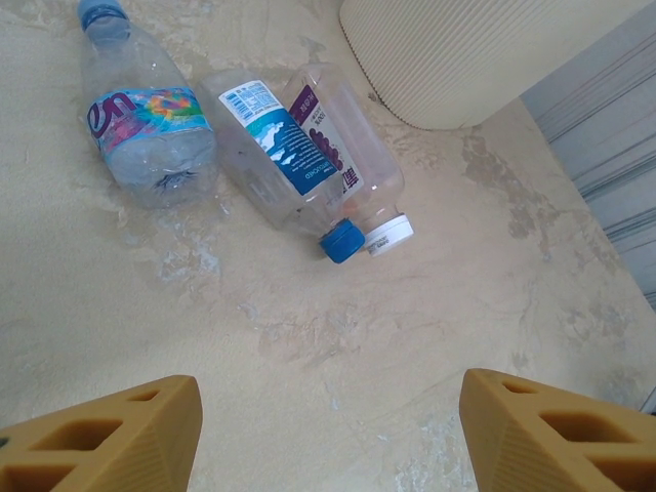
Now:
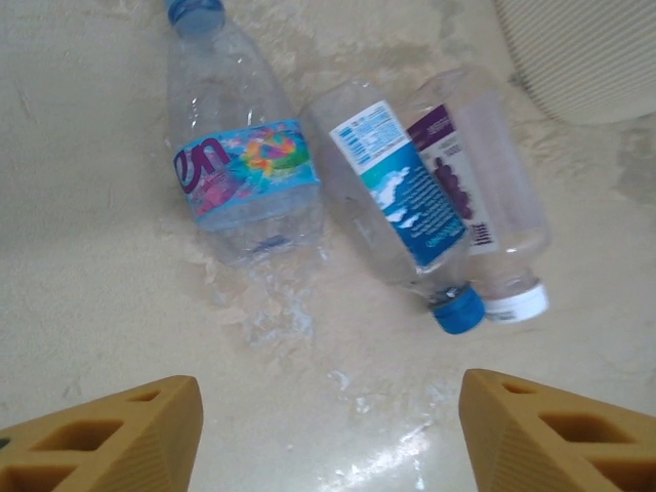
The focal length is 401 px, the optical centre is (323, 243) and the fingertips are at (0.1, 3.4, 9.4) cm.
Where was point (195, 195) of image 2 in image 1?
[106, 135]
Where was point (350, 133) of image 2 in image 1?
[234, 97]
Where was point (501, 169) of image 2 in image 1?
[360, 133]
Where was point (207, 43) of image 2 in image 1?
[114, 40]
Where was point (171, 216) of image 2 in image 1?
[85, 174]
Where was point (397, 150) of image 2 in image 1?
[273, 110]
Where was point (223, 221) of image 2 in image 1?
[132, 152]
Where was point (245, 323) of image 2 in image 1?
[156, 261]
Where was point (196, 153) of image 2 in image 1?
[107, 103]
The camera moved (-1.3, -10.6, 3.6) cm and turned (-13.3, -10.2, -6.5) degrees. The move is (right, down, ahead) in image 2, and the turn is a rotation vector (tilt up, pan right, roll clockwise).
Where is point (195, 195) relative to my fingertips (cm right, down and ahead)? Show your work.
Match in image 1: (106, 135)
Lens distortion: small
With the camera's turn undone = (106, 135) rotated by (13.3, 10.2, 6.5) degrees = (194, 18)
Parallax in y = 18 - 195 = -177 px
Pixels from centre = 18 - 243 = -225 px
Depth = (focal length * move down - pixels from centre * move ahead) / parallax = (401 * (-10.6) - (-225) * 3.6) / (-177) = (-4250.6 - (-810)) / (-177) = -3440.6 / (-177) = 19.4 cm
Right of the camera = (x - centre x) * depth / focal length = (195 - 323) * 19.4 / 401 = -6.2 cm
Down from the camera = (y - centre y) * depth / focal length = (195 - 243) * 19.4 / 401 = -2.3 cm
From the fingertips = (right, down, depth) - fingertips = (-6.2, -2.3, 19.4) - (0.1, 3.4, 9.4) = (-6.3, -5.7, 10.0) cm
Is that point where the fingertips would close? no
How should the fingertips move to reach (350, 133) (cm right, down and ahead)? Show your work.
Match in image 1: (234, 97)
Lens distortion: small
With the camera's turn undone = (234, 97) rotated by (13.3, 10.2, 6.5) degrees = (325, -22)
Parallax in y = -22 - 133 = -155 px
Pixels from centre = -22 - 243 = -265 px
Depth = (focal length * move down - pixels from centre * move ahead) / parallax = (401 * (-10.6) - (-265) * 3.6) / (-155) = (-4250.6 - (-954)) / (-155) = -3296.6 / (-155) = 21.3 cm
Right of the camera = (x - centre x) * depth / focal length = (350 - 323) * 21.3 / 401 = 1.4 cm
Down from the camera = (y - centre y) * depth / focal length = (133 - 243) * 21.3 / 401 = -5.8 cm
From the fingertips = (right, down, depth) - fingertips = (1.4, -5.8, 21.3) - (0.1, 3.4, 9.4) = (1.3, -9.2, 11.9) cm
Is that point where the fingertips would close? no
